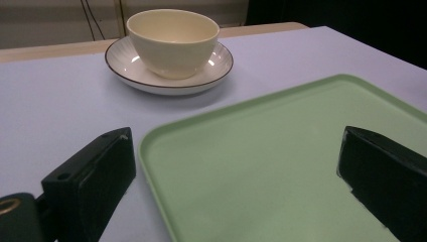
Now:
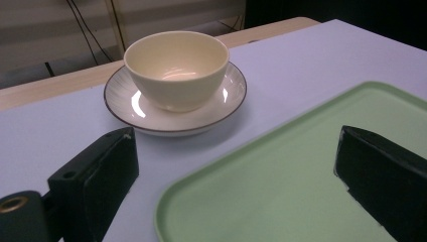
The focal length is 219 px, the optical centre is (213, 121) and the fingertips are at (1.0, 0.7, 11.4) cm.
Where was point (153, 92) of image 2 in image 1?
[149, 53]
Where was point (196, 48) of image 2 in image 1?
[192, 26]
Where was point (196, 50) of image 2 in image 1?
[192, 28]
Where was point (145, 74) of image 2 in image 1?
[145, 35]
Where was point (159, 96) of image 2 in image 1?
[155, 57]
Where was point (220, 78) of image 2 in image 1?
[209, 50]
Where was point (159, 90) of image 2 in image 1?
[156, 51]
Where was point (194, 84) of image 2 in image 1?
[187, 48]
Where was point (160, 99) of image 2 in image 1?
[155, 61]
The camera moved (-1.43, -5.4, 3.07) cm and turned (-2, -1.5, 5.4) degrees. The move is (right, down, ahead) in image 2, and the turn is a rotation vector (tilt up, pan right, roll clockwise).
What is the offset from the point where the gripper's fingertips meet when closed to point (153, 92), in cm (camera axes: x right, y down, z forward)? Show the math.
Match in image 1: (149, 53)
Lens distortion: small
Corrected for the turn = (149, 53) rotated by (2, 1.5, -5.4) degrees = (148, 51)
Shift in y = 51 - 92 = -41 px
Pixels from centre = 51 - 121 = -70 px
Depth = (focal length * move down - pixels from centre * move ahead) / shift = (219 * (-5.4) - (-70) * 3.07) / (-41) = (-1182.6 - (-214.9)) / (-41) = -967.7 / (-41) = 23.6 cm
Right of the camera = (x - centre x) * depth / focal length = (153 - 213) * 23.6 / 219 = -6.5 cm
Down from the camera = (y - centre y) * depth / focal length = (92 - 121) * 23.6 / 219 = -3.1 cm
Offset = (right, down, depth) - fingertips = (-6.5, -3.1, 23.6) - (1.0, 0.7, 11.4) = (-7.5, -3.8, 12.2) cm
Would closing now pinch that exact spot? no
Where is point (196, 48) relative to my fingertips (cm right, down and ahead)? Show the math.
Match in image 1: (192, 26)
Lens distortion: small
Corrected for the turn = (192, 26) rotated by (2, 1.5, -5.4) degrees = (188, 19)
Shift in y = 19 - 48 = -29 px
Pixels from centre = 19 - 121 = -102 px
Depth = (focal length * move down - pixels from centre * move ahead) / shift = (219 * (-5.4) - (-102) * 3.07) / (-29) = (-1182.6 - (-313.14)) / (-29) = -869.46 / (-29) = 30.0 cm
Right of the camera = (x - centre x) * depth / focal length = (196 - 213) * 30.0 / 219 = -2.3 cm
Down from the camera = (y - centre y) * depth / focal length = (48 - 121) * 30.0 / 219 = -10.0 cm
Offset = (right, down, depth) - fingertips = (-2.3, -10.0, 30.0) - (1.0, 0.7, 11.4) = (-3.3, -10.7, 18.6) cm
Would closing now pinch that exact spot? no
